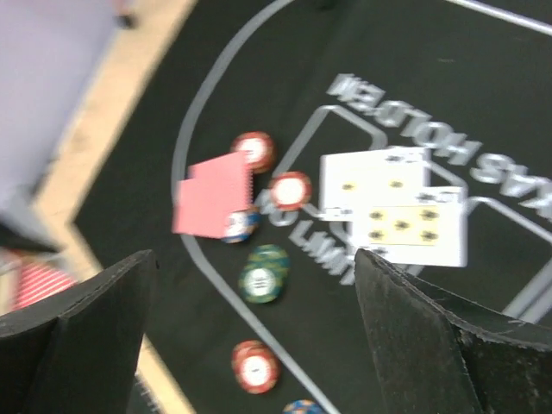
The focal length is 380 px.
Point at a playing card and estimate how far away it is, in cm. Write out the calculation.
Position in the image: (409, 223)
Edge pixels: (351, 226), (465, 226)
Span in the image = 465 − 351 = 114 px
Actual span ≈ 9.0 cm
Distance = focal length × actual span / span in the image = 380 × 9.0 / 114 = 30.0 cm
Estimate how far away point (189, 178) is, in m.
0.449
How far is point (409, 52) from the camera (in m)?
0.327
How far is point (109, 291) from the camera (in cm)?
10.2
